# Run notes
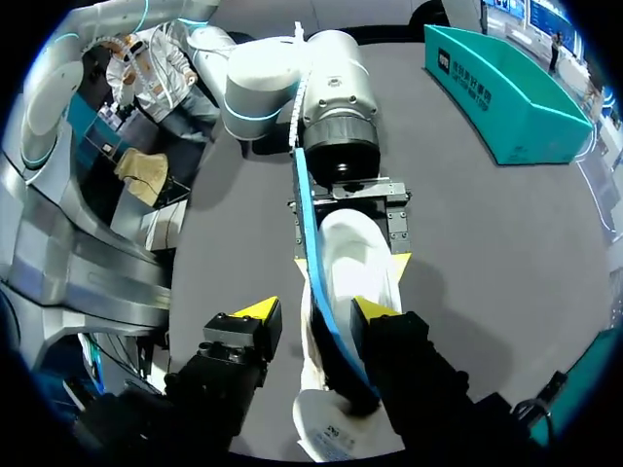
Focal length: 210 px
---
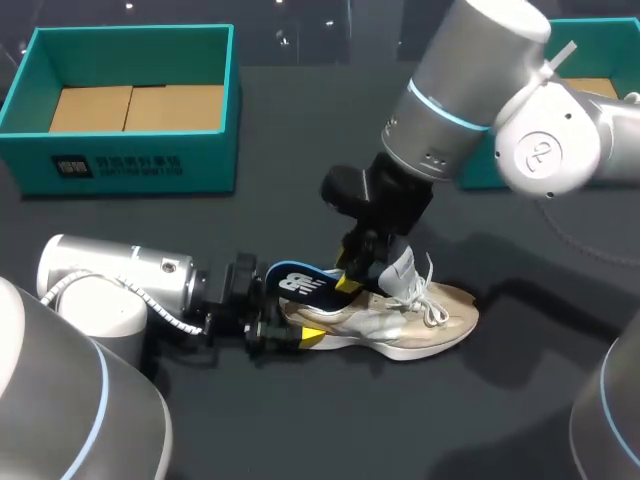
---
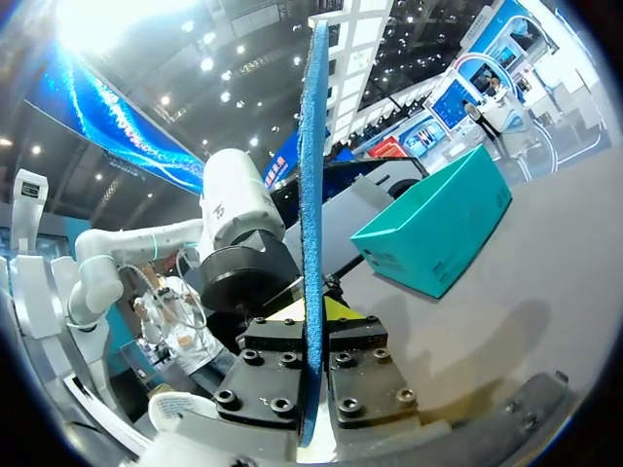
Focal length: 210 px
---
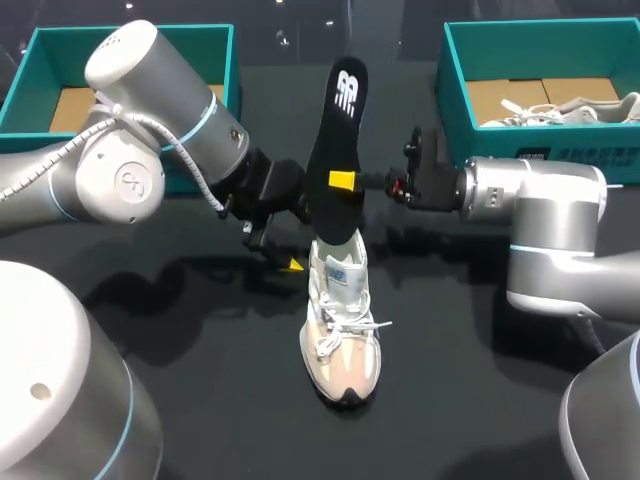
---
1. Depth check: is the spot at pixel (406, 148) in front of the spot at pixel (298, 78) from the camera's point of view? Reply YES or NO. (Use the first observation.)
NO
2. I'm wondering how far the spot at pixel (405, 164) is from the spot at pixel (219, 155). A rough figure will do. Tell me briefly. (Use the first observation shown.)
I get 39 cm.
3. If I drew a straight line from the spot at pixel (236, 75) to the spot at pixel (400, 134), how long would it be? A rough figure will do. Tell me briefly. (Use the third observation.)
Straight line: 567 cm.
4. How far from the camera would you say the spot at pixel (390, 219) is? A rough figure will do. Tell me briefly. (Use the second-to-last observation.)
Close to 65 cm.
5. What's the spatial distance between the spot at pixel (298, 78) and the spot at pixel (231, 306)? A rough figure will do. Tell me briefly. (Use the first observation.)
Approximately 34 cm.
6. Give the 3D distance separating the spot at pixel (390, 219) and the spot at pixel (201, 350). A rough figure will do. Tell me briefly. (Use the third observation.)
Somewhere around 141 cm.
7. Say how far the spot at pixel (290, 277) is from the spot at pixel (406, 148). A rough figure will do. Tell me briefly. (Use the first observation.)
They're about 27 cm apart.
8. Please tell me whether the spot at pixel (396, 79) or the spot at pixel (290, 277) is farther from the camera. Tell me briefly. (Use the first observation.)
The spot at pixel (396, 79) is the more distant one.
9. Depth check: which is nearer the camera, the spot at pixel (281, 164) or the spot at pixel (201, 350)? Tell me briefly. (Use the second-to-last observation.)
The closer one is the spot at pixel (201, 350).
